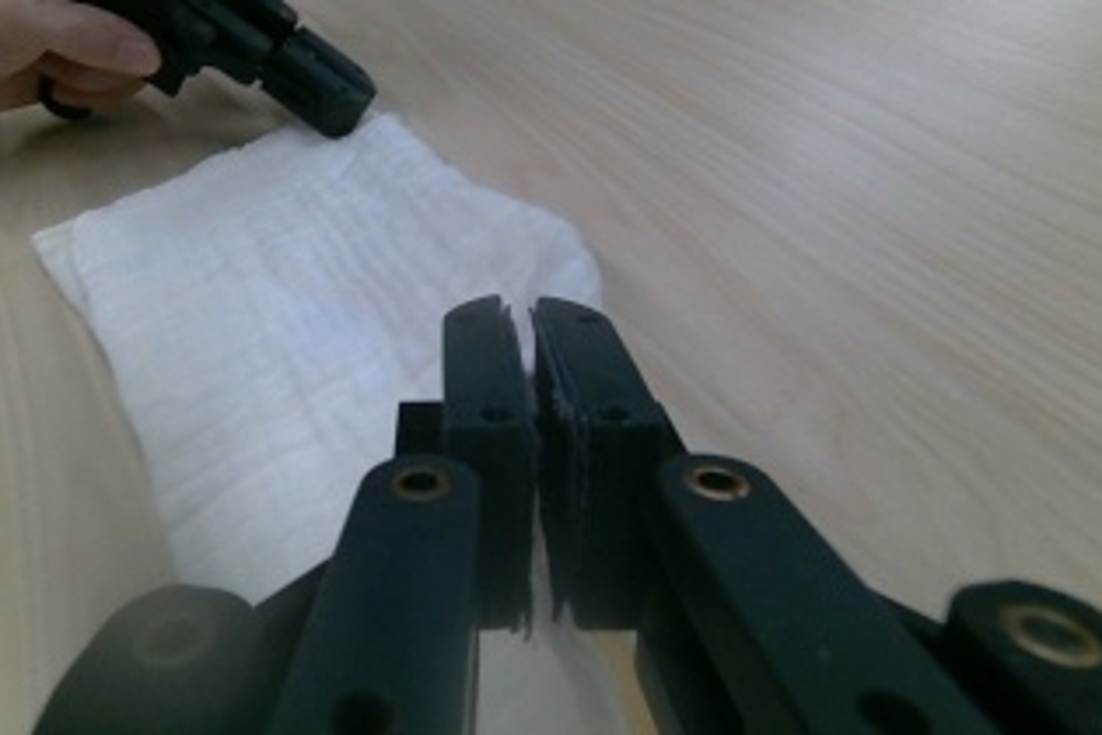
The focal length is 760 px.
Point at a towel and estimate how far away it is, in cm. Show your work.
Position in the image: (292, 316)
Opposite edges: (130, 425), (571, 228)
Apparent size = sqrt((571 - 130)^2 + (425 - 228)^2) = 483 px
Real size: about 15.3 cm
Distance from the camera = focal length * real size / apparent size = 760 * 15.3 / 483 = 24.1 cm
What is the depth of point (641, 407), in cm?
7.8
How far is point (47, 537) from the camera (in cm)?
21.0
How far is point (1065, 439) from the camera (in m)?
0.183
